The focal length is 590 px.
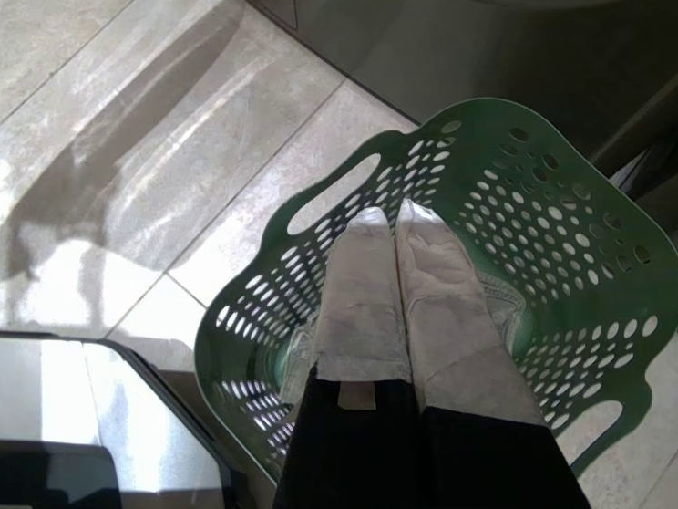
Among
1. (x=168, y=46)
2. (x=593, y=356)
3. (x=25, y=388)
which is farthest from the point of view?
(x=168, y=46)

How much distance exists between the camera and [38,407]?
20.12 inches

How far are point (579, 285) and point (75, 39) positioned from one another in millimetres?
778

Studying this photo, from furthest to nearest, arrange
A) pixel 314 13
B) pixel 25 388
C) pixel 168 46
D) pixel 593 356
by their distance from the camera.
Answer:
pixel 168 46
pixel 314 13
pixel 593 356
pixel 25 388

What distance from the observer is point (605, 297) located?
0.610 meters

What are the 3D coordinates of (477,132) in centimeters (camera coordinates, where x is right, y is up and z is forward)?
(12.8, 11.3, 54.2)

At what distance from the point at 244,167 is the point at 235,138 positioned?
0.047 meters

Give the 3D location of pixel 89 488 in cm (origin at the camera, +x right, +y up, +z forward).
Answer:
(-21.3, -20.0, 50.3)

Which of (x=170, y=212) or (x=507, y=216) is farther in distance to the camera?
(x=170, y=212)

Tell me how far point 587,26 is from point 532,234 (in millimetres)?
232

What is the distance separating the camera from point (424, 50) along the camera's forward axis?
672mm

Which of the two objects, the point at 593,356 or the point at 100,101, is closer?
the point at 593,356

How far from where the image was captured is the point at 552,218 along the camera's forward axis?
23.02 inches

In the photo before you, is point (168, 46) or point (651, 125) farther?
point (168, 46)

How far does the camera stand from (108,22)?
0.874m

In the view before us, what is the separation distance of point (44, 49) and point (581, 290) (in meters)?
0.811

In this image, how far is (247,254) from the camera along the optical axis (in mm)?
802

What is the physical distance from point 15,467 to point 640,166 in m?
0.693

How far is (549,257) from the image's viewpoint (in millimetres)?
660

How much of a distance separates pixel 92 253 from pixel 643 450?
802mm

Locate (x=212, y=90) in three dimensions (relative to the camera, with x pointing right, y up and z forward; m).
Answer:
(-0.183, 0.238, 0.852)

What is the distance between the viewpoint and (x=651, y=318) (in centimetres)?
54.0

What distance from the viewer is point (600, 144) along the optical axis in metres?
0.625
